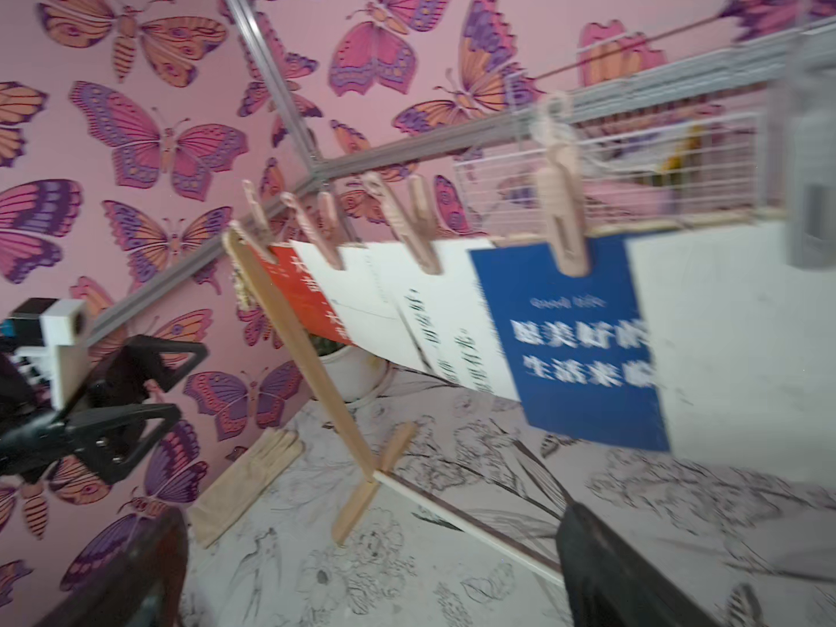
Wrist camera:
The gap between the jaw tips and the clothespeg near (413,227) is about 17.2 cm.
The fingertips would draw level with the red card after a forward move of 31.6 cm.
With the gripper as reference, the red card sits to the left.
